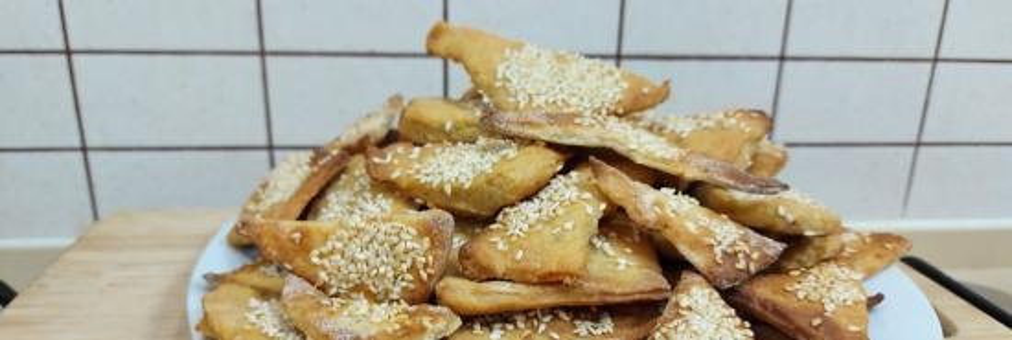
In this photo, of the white tile at (172, 100) and the baked pastry at (626, 147), the one closer to the camera is the baked pastry.
The distance from the camera to the surface at (551, 100) is 49.7 centimetres.
The z-distance from the camera to the surface at (299, 65) is 62.9 centimetres.
Looking through the camera, the surface at (126, 94) is about 62.9 centimetres away.
